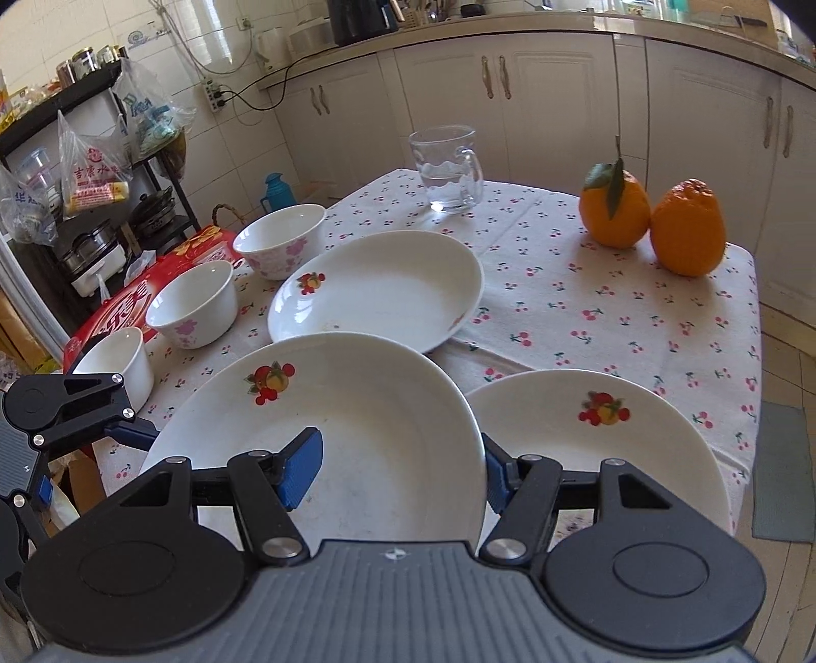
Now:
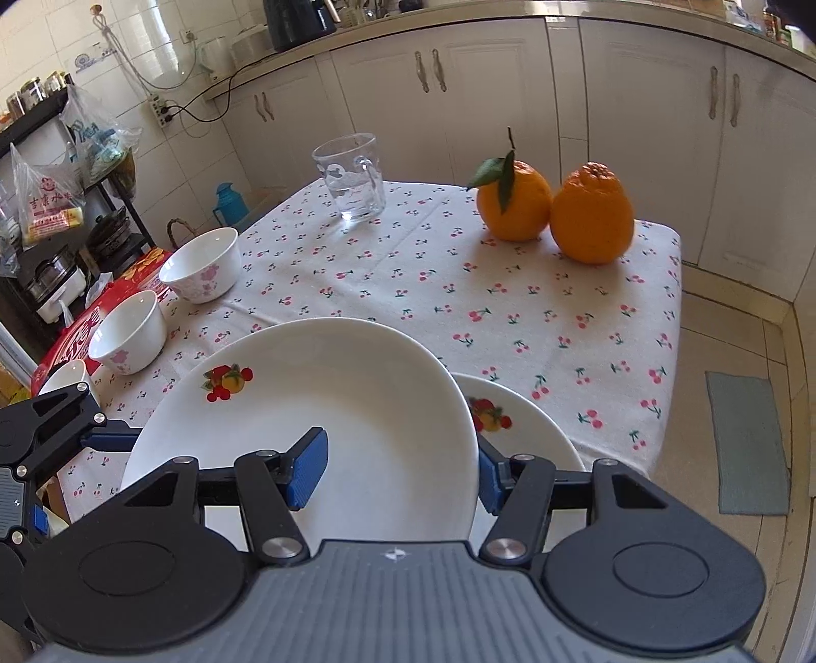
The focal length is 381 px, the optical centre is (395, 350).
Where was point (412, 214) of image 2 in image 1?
[507, 211]
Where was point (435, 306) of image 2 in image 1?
[549, 302]
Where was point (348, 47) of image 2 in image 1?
[412, 46]
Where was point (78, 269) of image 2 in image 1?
[118, 245]
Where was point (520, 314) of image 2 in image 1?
[631, 317]
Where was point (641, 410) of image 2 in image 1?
[742, 414]
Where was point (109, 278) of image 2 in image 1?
[153, 255]
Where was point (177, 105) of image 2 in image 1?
[231, 90]
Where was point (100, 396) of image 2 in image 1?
[153, 370]
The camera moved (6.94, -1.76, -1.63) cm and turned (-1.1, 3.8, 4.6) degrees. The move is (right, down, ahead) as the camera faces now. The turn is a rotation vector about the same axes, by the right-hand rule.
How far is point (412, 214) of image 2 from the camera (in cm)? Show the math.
Match in image 1: (507, 211)
Lens distortion: too large to triangulate
Depth by eye ≈ 43.3 cm
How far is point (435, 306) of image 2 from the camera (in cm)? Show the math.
Match in image 1: (549, 302)
Lens distortion: too large to triangulate
Depth by eye ≈ 31.9 cm
